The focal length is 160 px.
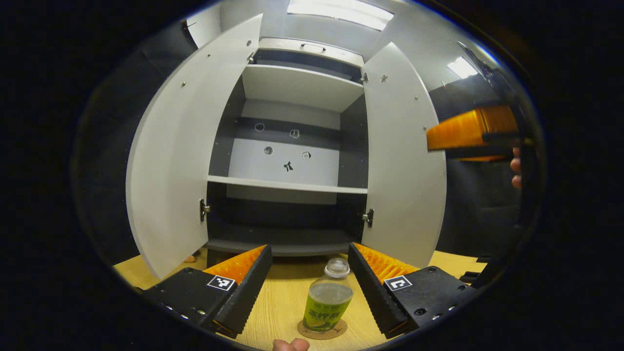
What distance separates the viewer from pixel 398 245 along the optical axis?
0.303 metres

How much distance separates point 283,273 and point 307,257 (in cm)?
16.1

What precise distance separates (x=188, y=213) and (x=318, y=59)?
76.4cm

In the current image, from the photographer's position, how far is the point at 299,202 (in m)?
0.641

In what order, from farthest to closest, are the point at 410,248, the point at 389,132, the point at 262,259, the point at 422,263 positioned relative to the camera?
1. the point at 389,132
2. the point at 410,248
3. the point at 422,263
4. the point at 262,259

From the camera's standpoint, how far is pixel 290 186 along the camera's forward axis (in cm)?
37.4

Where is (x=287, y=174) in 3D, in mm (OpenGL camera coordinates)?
(-115, 20, -656)

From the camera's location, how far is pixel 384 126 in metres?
0.406

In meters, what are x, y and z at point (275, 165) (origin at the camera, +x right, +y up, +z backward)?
(-0.164, 0.061, -0.639)

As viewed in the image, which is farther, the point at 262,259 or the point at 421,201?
the point at 421,201

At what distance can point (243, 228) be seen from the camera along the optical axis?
50.0 centimetres

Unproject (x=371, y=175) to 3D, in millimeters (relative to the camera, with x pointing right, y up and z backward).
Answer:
(169, 10, -452)

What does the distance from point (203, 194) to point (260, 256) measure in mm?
278

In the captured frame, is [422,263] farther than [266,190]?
No

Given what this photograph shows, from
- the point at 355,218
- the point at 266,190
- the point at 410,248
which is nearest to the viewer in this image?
the point at 410,248

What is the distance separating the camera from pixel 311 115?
0.687 meters

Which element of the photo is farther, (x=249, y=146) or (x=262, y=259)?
(x=249, y=146)

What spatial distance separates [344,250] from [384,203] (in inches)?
7.82

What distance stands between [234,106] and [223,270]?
1.912 feet

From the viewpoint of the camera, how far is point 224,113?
380 mm

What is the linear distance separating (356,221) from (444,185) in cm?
33.4

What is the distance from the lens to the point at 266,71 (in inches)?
16.77

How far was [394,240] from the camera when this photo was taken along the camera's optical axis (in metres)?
0.318
